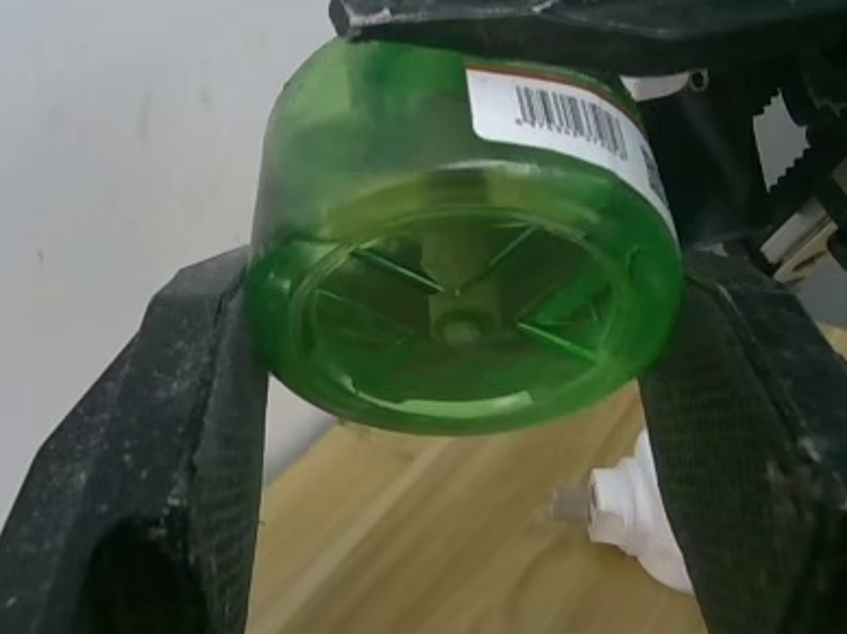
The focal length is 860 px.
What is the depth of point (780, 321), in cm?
7.3
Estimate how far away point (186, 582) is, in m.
0.061
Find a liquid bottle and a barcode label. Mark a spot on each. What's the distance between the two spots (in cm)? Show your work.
Liquid bottle: pixel (447, 273), depth ≈ 8.2 cm
Barcode label: pixel (562, 114), depth ≈ 8.1 cm
Gap across the image ≈ 1.8 cm
Depth gap = 8.2 - 8.1 = 0.1 cm
Distance = √(gap across the image² + depth gap²) = √(1.8² + 0.1²) = 1.8 cm
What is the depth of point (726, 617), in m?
0.071
